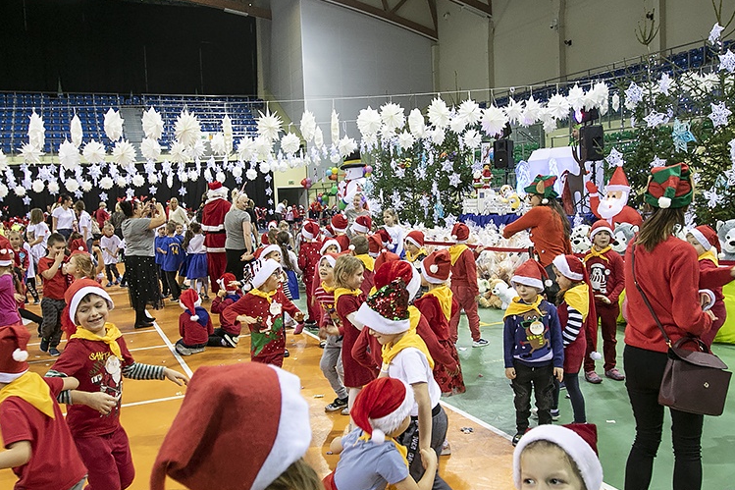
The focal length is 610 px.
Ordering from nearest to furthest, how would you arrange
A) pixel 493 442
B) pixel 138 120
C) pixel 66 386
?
pixel 66 386 < pixel 493 442 < pixel 138 120

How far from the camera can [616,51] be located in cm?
1624

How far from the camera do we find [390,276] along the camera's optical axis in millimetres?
3020

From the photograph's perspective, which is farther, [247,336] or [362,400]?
[247,336]

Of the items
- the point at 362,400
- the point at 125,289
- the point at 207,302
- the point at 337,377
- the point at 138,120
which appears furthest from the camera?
the point at 138,120

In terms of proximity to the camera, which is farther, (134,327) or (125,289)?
(125,289)

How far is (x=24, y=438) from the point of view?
234 centimetres

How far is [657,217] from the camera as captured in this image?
8.95ft

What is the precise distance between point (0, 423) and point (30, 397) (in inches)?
5.8

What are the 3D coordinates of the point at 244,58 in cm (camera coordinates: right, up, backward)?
(-518, 788, -2593)

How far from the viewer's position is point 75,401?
8.92 ft

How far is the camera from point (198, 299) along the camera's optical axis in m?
7.51

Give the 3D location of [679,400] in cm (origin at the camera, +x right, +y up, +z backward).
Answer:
(131, -65, -253)

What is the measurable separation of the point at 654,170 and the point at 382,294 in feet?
4.66

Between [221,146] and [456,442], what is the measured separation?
367 inches

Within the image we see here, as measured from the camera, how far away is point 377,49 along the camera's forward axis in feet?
76.6

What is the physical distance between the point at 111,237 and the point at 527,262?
33.8ft

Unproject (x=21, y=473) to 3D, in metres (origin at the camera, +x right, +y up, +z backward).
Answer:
(-1.38, -0.91, -2.43)

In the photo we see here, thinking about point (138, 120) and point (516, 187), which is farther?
point (138, 120)

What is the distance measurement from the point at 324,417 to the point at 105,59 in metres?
22.8

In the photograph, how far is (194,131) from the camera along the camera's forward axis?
10.1 meters

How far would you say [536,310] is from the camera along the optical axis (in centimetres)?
389

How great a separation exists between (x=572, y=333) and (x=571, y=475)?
114 inches
